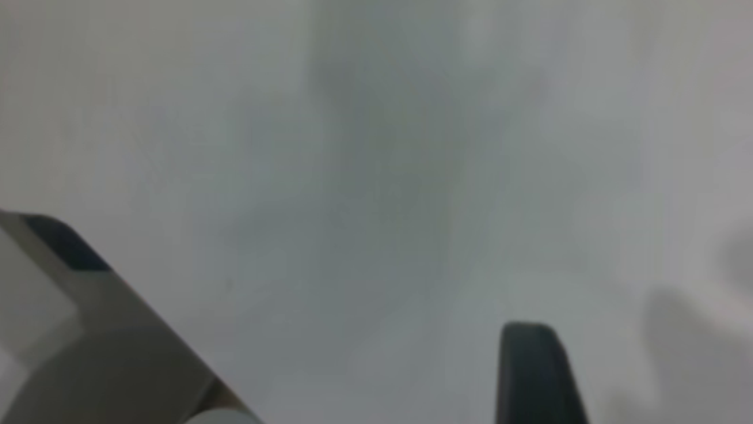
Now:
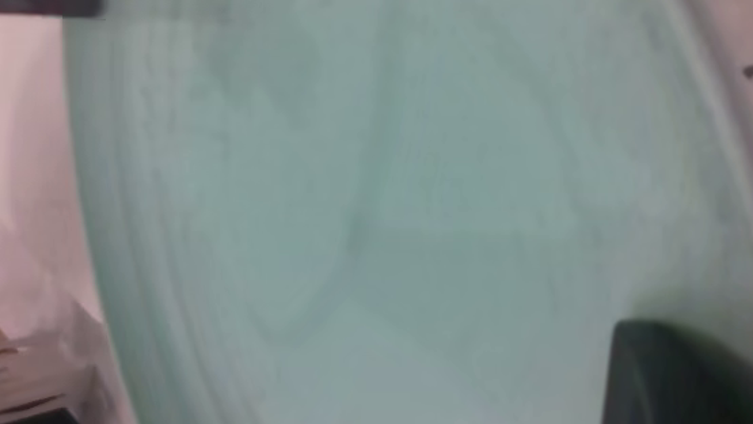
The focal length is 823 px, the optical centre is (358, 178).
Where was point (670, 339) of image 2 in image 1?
on the gripper
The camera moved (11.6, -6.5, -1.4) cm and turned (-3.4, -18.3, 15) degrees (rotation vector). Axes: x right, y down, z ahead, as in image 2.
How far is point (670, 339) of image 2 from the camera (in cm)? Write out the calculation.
Same point in image 1: it moves with the camera, so can't triangulate
Depth by eye ≈ 11.8 cm
